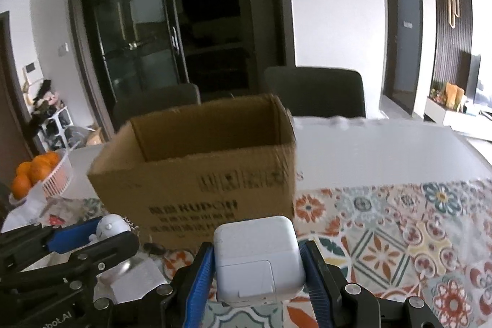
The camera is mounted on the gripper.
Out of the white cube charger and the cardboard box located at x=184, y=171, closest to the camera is the white cube charger.
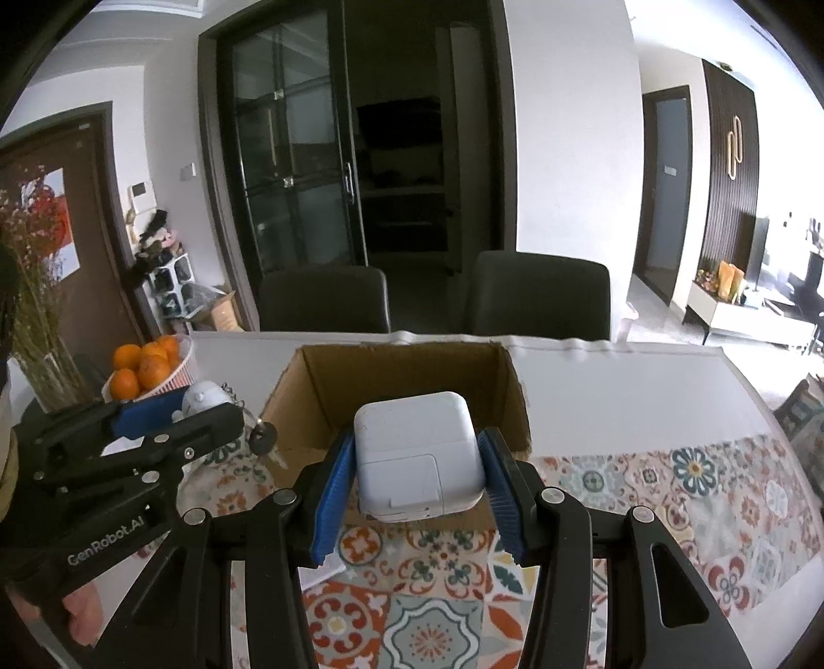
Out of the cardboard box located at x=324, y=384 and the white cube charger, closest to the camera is the white cube charger.
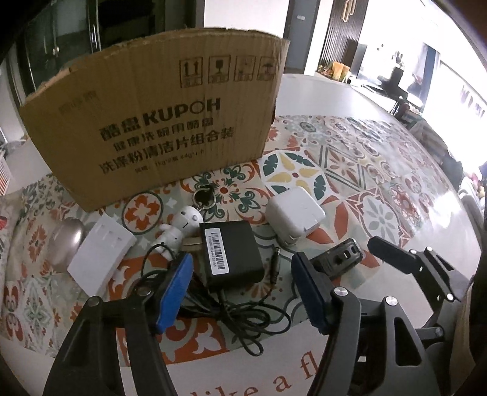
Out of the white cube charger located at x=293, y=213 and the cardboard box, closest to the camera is the cardboard box.
